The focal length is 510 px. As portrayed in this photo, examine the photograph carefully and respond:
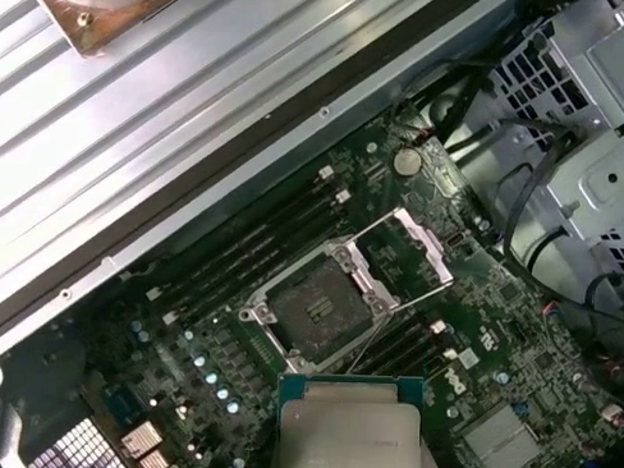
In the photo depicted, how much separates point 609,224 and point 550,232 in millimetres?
94

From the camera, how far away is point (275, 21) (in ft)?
1.30

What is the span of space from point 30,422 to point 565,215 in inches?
12.28

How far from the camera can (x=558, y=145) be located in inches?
12.16

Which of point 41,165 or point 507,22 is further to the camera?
point 41,165

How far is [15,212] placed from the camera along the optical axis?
0.39m

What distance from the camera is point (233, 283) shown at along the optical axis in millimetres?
368

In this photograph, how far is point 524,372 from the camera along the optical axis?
14.69 inches

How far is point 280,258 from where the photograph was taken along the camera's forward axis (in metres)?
0.37

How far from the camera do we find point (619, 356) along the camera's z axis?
0.37 metres

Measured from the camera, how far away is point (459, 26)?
225mm

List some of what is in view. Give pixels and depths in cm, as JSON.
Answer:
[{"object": "socket", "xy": [316, 310], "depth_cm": 36.8}]

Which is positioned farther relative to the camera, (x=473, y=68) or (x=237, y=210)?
(x=473, y=68)

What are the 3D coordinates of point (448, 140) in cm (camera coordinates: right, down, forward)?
(10.5, -7.2, 39.2)

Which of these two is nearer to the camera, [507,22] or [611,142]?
[611,142]

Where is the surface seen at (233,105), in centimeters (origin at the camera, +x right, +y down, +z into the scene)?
(-6.0, -9.9, 39.5)

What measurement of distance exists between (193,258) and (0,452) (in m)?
0.17

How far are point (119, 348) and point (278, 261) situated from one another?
131 millimetres
